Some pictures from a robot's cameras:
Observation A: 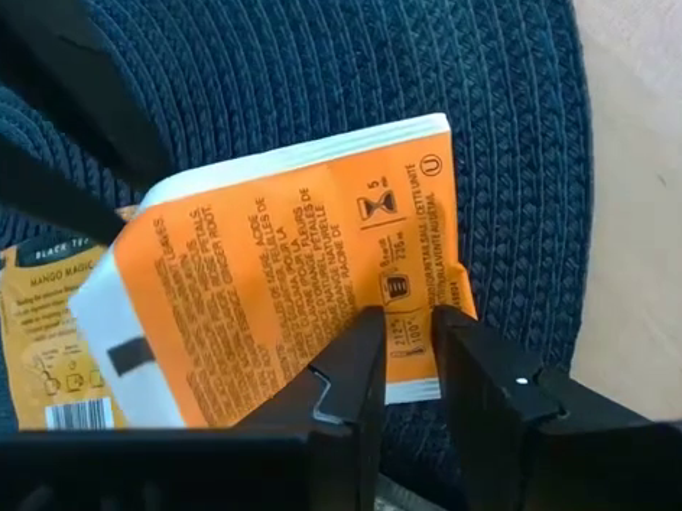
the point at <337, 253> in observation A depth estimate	10 cm
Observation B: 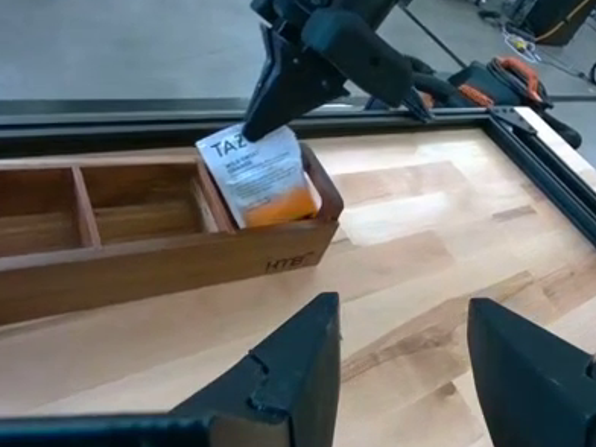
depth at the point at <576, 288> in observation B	48 cm
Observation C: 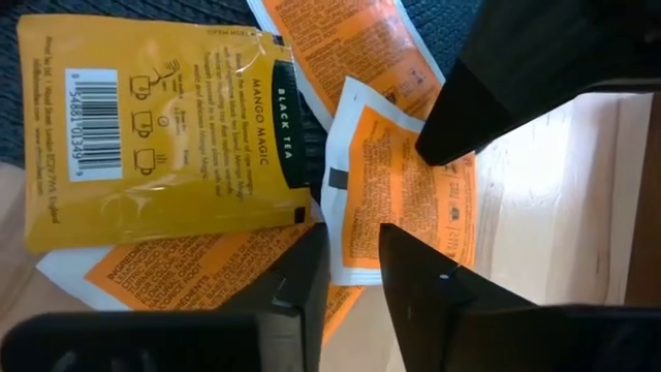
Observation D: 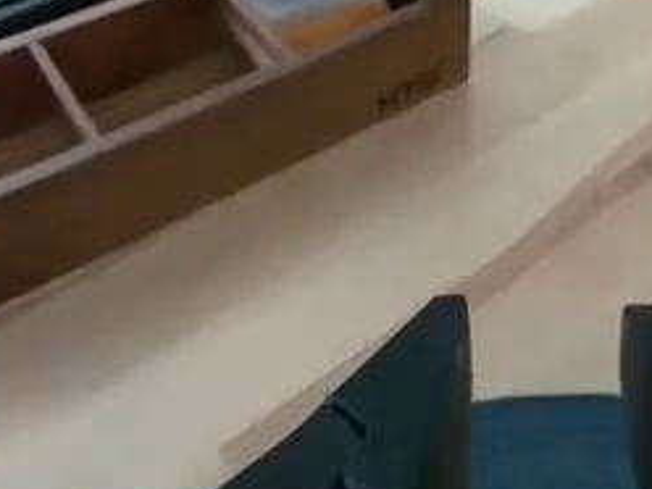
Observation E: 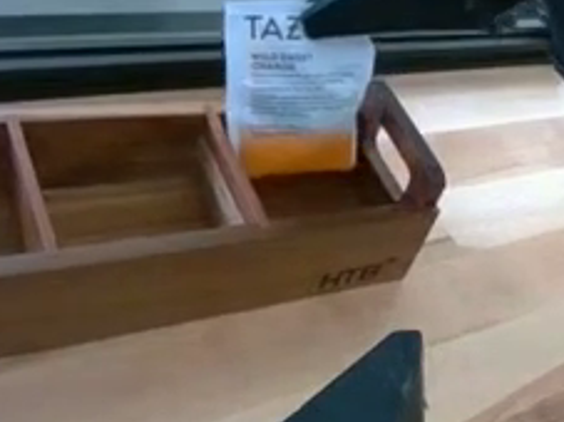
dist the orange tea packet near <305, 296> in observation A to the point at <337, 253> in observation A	1 cm
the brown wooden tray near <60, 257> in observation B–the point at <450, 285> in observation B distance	30 cm
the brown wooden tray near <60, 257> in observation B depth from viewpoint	27 cm
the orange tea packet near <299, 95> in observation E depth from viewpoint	36 cm
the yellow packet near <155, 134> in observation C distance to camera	9 cm
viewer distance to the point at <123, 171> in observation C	9 cm
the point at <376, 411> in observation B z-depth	32 cm
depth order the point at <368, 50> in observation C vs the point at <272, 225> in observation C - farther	the point at <368, 50> in observation C
